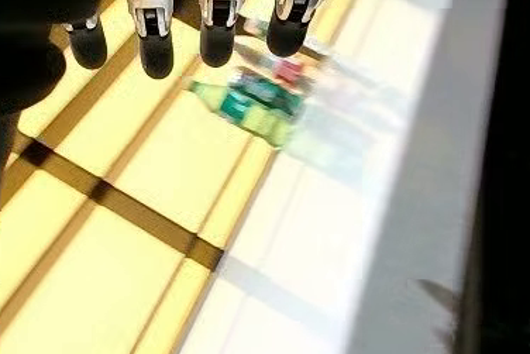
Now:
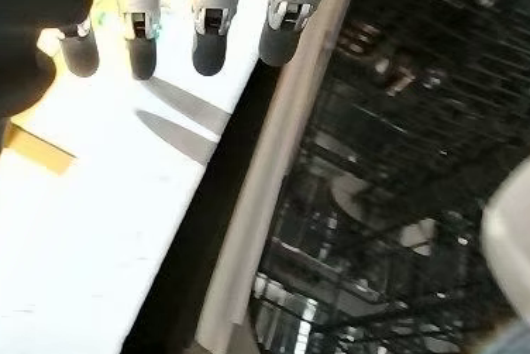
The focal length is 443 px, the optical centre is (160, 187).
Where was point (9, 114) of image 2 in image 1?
on the gripper
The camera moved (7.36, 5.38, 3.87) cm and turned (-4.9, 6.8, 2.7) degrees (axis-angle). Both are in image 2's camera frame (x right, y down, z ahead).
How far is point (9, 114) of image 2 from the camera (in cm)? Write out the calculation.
Match in image 1: it moves with the camera, so can't triangulate
Estimated depth ≈ 6.0 cm
